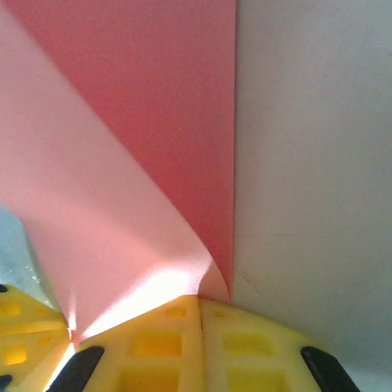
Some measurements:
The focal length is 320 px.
**Estimate depth: point (386, 263). (in centimeters)**
5.7

**How much more distant than point (282, 360) is point (212, 287) in centimeters?**
2.7

**Quick one: depth of point (272, 318) in centimeters?**
7.3

**what's the real distance point (247, 309) to point (212, 287)
(in centimeters)**
1.2

